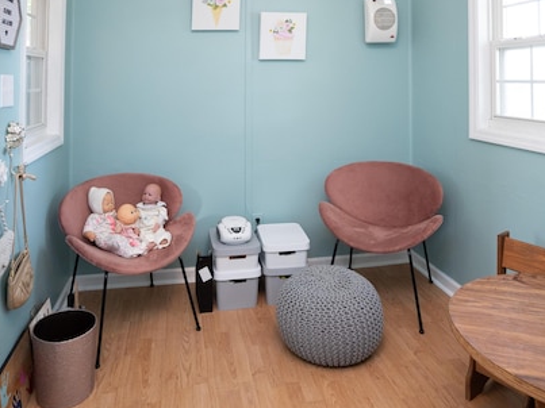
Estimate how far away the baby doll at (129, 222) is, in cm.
288.3
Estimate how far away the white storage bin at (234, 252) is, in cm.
306.8
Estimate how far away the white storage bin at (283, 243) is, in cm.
313.9
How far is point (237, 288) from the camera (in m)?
3.06
